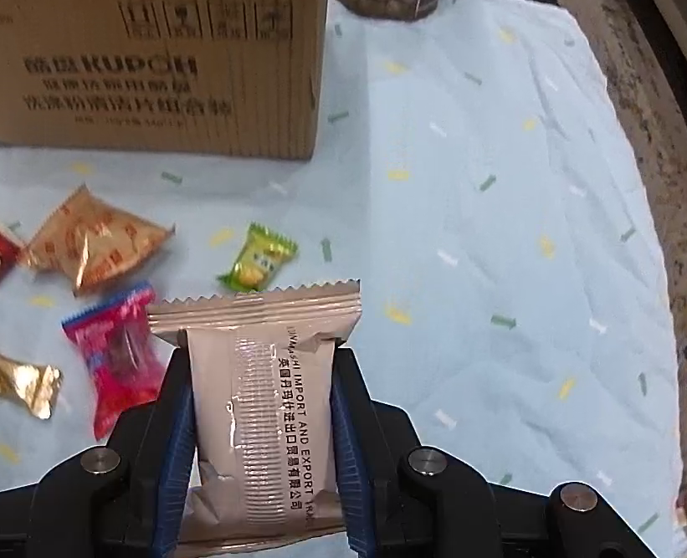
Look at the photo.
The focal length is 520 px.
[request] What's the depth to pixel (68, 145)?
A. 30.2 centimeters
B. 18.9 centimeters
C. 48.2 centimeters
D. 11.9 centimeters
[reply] A.
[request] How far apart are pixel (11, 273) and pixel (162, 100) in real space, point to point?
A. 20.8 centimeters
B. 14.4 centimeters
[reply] B.
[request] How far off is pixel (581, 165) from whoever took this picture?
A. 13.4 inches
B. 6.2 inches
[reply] A.
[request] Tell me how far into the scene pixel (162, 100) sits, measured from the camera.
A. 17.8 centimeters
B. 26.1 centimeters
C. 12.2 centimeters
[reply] B.
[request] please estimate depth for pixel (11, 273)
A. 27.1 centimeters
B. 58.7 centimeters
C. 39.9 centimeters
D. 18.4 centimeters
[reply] A.
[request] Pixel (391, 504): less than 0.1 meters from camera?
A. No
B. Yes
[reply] B.
